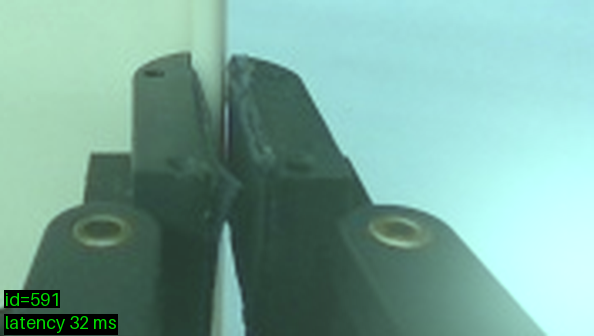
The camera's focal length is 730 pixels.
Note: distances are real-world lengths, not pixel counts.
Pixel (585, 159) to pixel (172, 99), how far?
approx. 0.199 metres

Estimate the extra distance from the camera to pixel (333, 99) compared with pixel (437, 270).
approx. 0.203 metres

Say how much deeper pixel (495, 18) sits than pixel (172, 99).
approx. 0.209 metres

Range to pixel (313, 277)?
approx. 0.076 metres

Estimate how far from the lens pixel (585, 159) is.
approx. 0.251 metres

